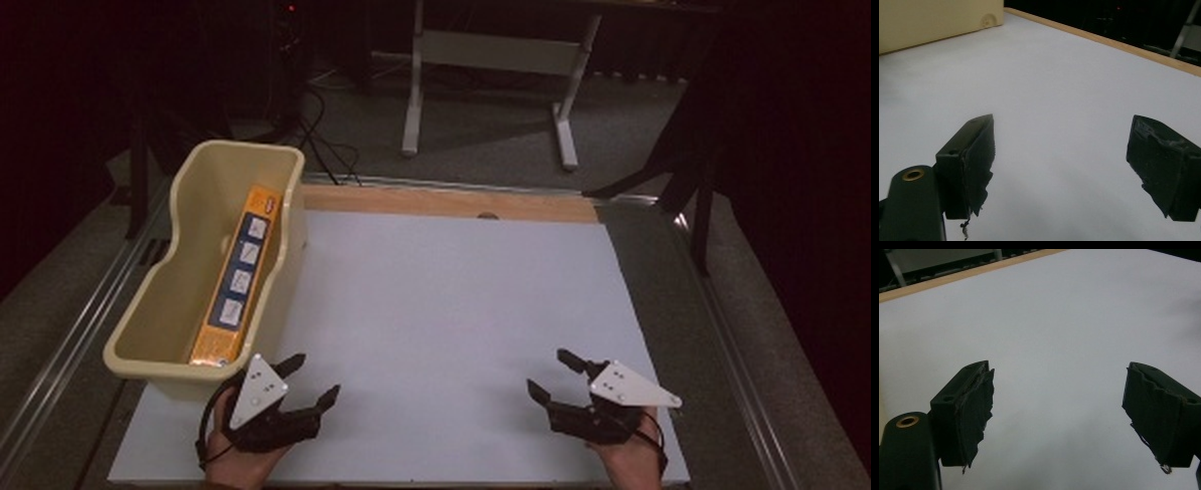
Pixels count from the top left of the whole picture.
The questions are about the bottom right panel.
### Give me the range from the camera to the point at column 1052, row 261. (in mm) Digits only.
499

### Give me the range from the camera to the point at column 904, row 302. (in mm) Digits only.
372

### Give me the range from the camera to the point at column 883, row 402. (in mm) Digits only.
219

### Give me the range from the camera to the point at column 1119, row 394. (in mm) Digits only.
221

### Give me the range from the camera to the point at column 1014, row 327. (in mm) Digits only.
309

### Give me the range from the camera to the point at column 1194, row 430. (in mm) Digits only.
71

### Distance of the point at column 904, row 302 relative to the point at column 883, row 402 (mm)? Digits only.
226

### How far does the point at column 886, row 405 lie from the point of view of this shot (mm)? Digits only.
216

